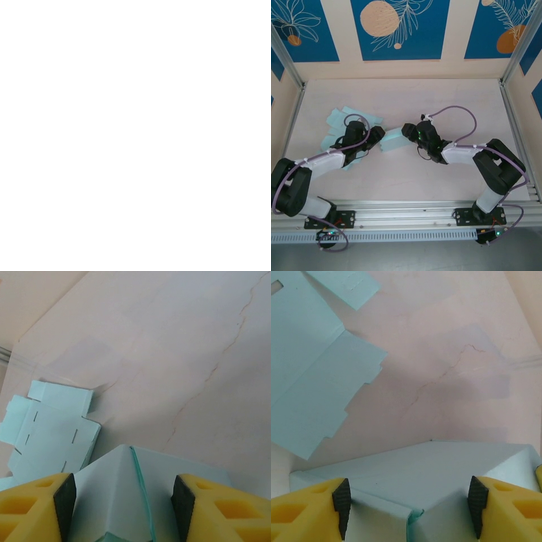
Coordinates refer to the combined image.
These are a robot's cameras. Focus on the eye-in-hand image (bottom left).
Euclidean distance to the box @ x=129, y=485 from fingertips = 7 mm
